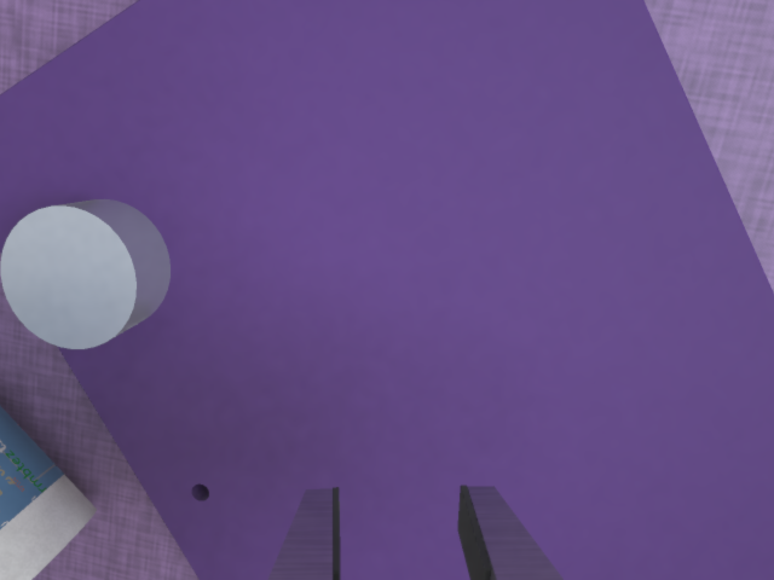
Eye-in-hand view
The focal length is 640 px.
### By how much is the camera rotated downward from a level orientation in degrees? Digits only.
77

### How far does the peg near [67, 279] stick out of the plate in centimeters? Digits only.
2

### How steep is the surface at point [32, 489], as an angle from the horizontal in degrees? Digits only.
88

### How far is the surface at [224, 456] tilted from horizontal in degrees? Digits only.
0

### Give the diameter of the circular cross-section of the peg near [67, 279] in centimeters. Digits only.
4

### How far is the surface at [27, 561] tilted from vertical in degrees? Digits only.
26

